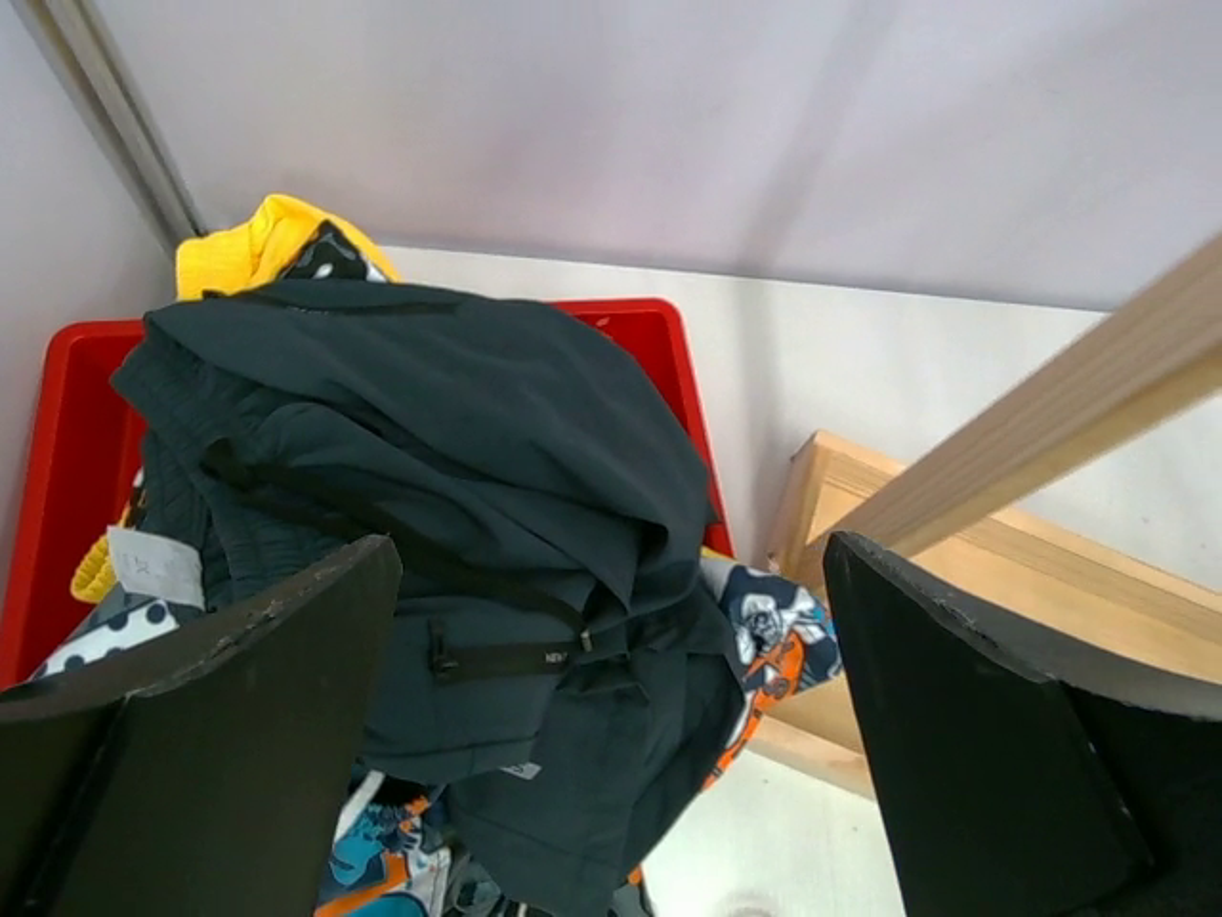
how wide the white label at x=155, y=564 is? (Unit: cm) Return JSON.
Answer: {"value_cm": 3.8}
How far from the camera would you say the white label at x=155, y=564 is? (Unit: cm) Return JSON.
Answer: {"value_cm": 30.7}
